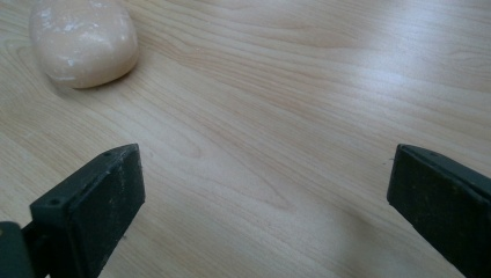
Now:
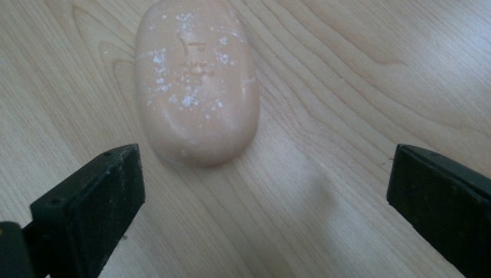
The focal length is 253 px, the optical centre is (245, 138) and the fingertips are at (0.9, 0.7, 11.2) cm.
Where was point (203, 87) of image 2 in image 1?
[81, 18]
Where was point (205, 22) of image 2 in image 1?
out of view
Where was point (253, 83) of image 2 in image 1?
[127, 19]
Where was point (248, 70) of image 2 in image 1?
[120, 9]
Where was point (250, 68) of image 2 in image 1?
[122, 10]
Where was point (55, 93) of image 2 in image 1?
out of view
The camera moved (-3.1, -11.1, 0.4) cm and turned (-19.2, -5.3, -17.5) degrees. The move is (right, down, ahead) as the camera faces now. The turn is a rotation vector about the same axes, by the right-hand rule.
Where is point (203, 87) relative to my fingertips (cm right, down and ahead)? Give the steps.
In image 1: (81, 18)
Lens distortion: small
Corrected for the turn = (81, 18) rotated by (19.2, 5.3, 17.5) degrees = (137, -156)
Disparity in y = -156 − 87 = -243 px
Pixels from centre = -156 − 138 = -294 px
Depth = (focal length × move down − pixels from centre × move ahead) ÷ disparity = (253 × (-11.1) − (-294) × 0.4) ÷ (-243) = (-2808.3 − (-117.6)) ÷ (-243) = -2690.7 ÷ (-243) = 11.1 cm
Right of the camera = (x − centre x) × depth ÷ focal length = (203 − 245) × 11.1 ÷ 253 = -1.8 cm
Down from the camera = (y − centre y) × depth ÷ focal length = (87 − 138) × 11.1 ÷ 253 = -2.2 cm
From the fingertips = (right, down, depth) − fingertips = (-1.8, -2.2, 11.1) − (0.9, 0.7, 11.2) = (-2.7, -2.9, -0.1) cm
Would closing now pinch that exact spot? no
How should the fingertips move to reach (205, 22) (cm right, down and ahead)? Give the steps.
In image 1: out of view, so can't triangulate
Estimated depth ≈ 11.9 cm
Right of the camera = (x − centre x) × depth ÷ focal length = (205 − 245) × 11.9 ÷ 253 = -1.9 cm
Down from the camera = (y − centre y) × depth ÷ focal length = (22 − 138) × 11.9 ÷ 253 = -5.5 cm
From the fingertips = (right, down, depth) − fingertips = (-1.9, -5.5, 11.9) − (0.9, 0.7, 11.2) = (-2.8, -6.2, 0.7) cm
Would closing now pinch that exact spot? no
